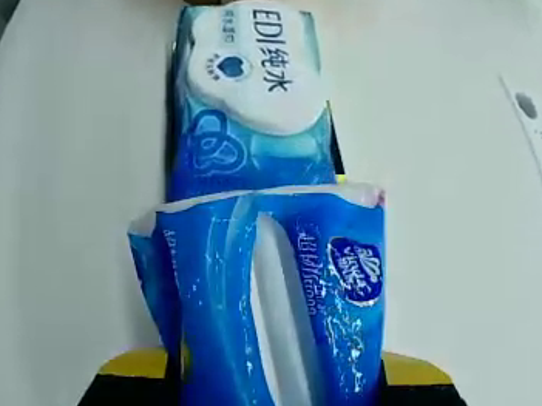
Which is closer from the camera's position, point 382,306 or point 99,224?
point 382,306

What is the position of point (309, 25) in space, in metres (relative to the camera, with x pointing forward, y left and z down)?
(0.195, -0.026, -0.119)

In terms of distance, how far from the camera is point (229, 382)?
75mm

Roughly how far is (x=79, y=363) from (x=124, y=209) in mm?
104

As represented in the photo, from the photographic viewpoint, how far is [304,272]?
88mm

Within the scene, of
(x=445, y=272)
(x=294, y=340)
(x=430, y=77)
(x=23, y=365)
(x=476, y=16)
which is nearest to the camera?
(x=294, y=340)

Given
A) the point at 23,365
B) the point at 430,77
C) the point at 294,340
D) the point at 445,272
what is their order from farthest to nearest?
the point at 430,77 > the point at 445,272 > the point at 23,365 > the point at 294,340

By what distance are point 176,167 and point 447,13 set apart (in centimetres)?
39.8

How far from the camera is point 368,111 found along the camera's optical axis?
247 mm

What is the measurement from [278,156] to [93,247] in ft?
0.422

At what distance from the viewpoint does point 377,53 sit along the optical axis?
0.893ft

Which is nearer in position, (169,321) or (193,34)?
(169,321)

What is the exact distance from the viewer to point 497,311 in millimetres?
211

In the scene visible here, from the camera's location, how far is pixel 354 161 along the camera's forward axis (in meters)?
0.230

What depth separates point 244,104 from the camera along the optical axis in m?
0.150

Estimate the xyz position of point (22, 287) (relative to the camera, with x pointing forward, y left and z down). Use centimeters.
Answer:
(16.5, 16.5, 5.6)

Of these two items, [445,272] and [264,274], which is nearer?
[264,274]

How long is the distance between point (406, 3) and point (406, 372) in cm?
39.1

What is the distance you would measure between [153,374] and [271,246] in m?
0.052

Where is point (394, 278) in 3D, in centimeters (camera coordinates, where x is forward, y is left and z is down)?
(20.6, -8.4, 5.1)

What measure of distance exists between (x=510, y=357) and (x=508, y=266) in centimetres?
8.1

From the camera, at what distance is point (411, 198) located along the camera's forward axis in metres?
0.228

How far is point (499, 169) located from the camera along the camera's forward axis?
10.08 inches
